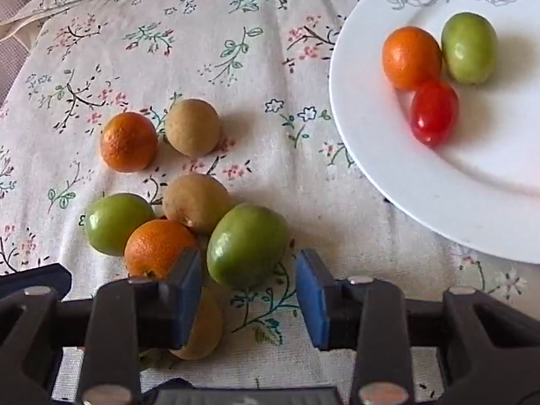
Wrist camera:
Determine whether the green fruit near (247, 244) is wider than 6 cm.
No
Depth reading at the green fruit near (247, 244), in centimetres?
16.7
